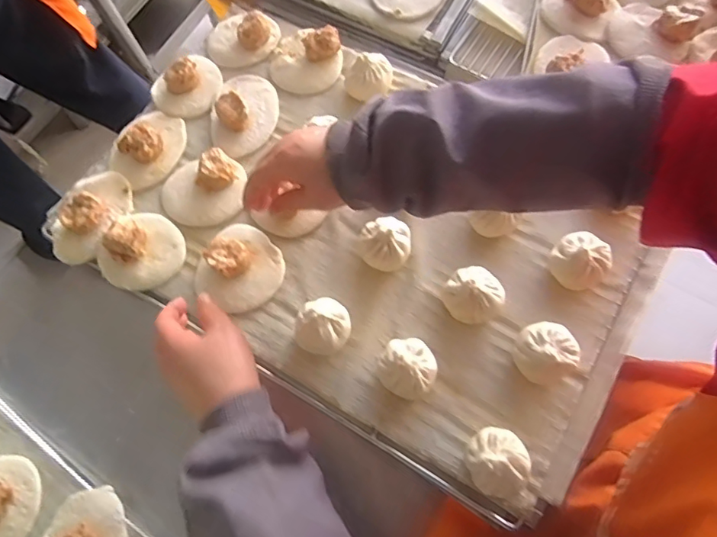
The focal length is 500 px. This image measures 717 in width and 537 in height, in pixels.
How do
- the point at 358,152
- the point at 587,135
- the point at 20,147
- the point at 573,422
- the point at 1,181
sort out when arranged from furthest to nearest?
1. the point at 20,147
2. the point at 1,181
3. the point at 573,422
4. the point at 358,152
5. the point at 587,135

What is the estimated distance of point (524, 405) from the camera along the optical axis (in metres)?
0.470

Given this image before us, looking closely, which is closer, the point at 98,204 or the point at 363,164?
the point at 363,164

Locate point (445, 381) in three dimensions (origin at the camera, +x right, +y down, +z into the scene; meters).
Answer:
(0.085, 0.109, 0.483)

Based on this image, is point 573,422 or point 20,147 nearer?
point 573,422

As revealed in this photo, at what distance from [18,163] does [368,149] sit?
3.583ft

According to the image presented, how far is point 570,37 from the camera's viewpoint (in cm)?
59.4

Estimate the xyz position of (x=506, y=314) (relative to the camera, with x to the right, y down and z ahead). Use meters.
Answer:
(0.150, 0.047, 0.505)

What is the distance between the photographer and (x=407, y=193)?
39.2 cm

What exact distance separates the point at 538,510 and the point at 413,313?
0.694ft

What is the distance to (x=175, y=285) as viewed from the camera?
1.767 ft

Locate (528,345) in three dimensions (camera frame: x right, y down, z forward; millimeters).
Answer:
(156, 71, 458)

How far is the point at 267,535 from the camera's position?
28.9 centimetres

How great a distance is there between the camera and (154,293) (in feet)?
1.765

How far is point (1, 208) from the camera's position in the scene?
107.3 centimetres

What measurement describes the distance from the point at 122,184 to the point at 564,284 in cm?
50.2

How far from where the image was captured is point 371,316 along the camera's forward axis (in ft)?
1.676

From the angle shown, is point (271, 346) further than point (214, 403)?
Yes

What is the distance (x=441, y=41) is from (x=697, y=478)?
544mm

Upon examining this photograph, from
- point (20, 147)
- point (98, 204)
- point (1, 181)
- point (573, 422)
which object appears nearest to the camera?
point (573, 422)

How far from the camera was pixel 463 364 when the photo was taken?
0.490m

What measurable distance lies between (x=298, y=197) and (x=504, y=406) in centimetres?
27.3

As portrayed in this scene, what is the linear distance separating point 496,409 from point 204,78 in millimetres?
515
